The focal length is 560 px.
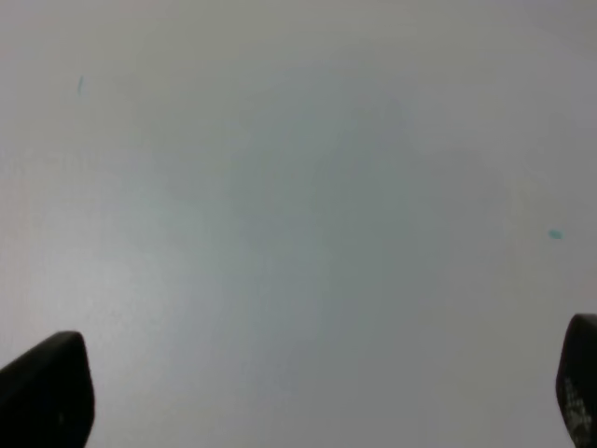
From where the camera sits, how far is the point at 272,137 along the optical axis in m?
0.430

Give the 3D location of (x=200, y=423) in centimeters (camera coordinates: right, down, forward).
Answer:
(-6.0, 11.4, 33.2)

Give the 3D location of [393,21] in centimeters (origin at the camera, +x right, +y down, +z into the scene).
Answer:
(7.8, -17.9, 49.4)

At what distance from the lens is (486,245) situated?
1.314ft

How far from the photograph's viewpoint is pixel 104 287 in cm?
36.8

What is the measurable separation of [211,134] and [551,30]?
0.317 m

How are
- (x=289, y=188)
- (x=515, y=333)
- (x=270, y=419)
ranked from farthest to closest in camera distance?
(x=289, y=188) → (x=270, y=419) → (x=515, y=333)

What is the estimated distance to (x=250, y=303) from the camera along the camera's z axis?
14.51 inches

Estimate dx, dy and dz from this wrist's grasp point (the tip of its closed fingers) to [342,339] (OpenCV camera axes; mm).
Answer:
(22, 41, 237)

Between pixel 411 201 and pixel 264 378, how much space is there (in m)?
0.166

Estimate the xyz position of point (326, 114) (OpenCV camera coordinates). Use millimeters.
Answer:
(18, -89, 443)

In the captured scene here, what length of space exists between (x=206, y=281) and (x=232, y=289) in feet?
0.060

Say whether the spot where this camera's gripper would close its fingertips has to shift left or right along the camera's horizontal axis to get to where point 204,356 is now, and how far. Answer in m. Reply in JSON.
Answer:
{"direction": "left", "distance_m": 0.064}

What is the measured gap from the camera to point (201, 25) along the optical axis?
474 mm

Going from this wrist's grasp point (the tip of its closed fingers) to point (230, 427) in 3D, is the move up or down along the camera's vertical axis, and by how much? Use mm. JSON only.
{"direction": "down", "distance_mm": 87}

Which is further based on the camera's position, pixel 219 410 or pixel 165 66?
pixel 165 66

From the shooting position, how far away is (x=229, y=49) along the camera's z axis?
0.465 meters

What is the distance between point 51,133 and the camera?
41.9 centimetres

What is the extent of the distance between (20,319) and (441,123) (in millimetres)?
329

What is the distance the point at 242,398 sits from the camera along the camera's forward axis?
1.115 feet

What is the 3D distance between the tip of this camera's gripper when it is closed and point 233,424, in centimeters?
23.0

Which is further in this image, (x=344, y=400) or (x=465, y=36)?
(x=465, y=36)

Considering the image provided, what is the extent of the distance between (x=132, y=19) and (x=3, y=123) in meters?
0.135

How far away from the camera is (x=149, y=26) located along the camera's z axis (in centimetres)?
46.9

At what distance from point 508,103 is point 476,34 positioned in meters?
0.076

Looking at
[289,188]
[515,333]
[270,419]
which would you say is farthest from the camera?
[289,188]
